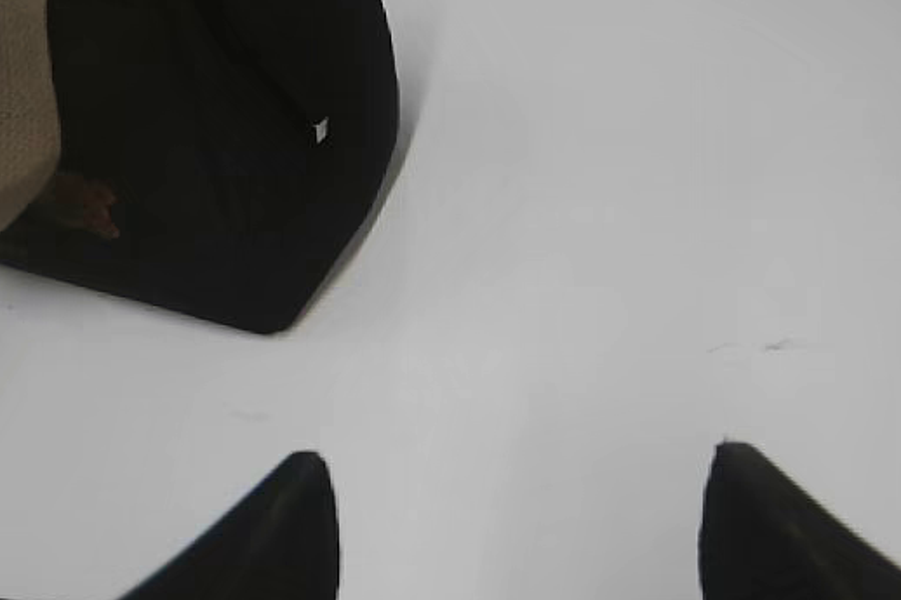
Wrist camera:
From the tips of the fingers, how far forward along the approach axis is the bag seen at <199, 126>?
23.7 centimeters.

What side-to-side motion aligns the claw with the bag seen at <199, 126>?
12.0 centimeters to the left.

